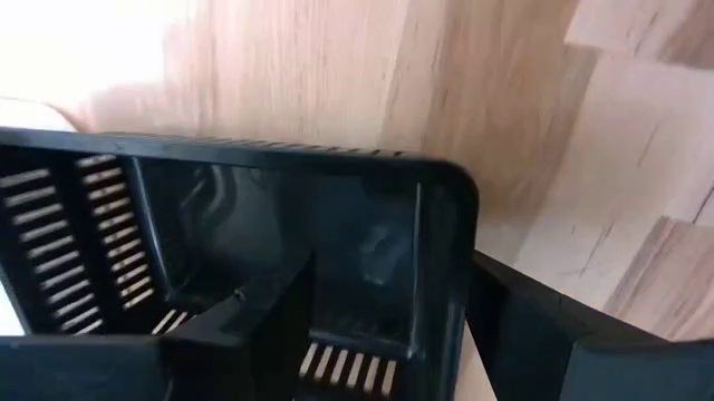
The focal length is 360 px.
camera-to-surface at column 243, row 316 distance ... 6.4 centimeters.
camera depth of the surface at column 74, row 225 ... 13.9 centimeters.
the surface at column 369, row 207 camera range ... 13.5 centimeters.
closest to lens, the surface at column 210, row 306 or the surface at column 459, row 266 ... The surface at column 459, row 266.
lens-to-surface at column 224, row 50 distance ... 12.7 centimeters.
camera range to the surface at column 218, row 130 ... 13.9 centimeters.
